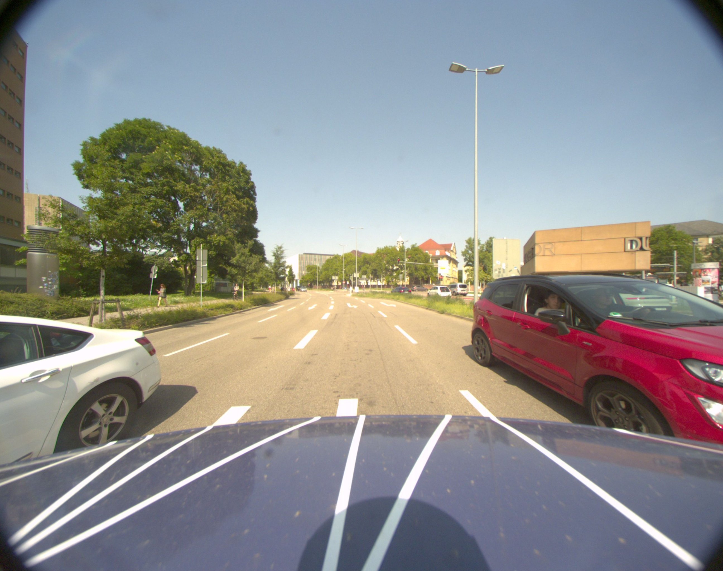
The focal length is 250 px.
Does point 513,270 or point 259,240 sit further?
point 259,240

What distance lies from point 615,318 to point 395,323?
7.79 metres

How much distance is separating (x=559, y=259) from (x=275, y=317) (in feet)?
98.0

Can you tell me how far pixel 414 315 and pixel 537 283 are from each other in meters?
26.2

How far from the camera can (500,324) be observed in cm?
392

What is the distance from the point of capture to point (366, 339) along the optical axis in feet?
25.8

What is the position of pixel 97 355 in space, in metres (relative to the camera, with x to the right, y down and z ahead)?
(-2.67, 0.68, 2.56)

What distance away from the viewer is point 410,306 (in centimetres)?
1887

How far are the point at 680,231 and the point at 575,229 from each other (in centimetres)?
8960

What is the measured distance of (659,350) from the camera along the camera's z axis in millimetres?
2166

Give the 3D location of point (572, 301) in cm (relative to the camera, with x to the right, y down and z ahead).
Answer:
(253, 16, 306)

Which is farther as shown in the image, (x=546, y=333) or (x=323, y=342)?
(x=323, y=342)

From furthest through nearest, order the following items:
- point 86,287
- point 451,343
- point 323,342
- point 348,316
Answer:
point 86,287 → point 348,316 → point 323,342 → point 451,343

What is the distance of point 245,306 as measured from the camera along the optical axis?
1835 cm

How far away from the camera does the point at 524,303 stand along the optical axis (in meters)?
3.72

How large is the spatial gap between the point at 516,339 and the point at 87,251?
12.6 metres

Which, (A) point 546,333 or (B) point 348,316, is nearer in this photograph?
(A) point 546,333

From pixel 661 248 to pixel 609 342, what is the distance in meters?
115

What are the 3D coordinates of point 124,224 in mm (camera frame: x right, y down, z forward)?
(-7771, -2096, 8274)

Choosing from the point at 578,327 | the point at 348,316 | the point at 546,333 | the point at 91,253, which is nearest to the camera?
the point at 546,333

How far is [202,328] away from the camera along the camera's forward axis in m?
11.0

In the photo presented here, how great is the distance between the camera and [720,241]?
70.3 m

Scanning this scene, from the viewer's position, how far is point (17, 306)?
10540 millimetres
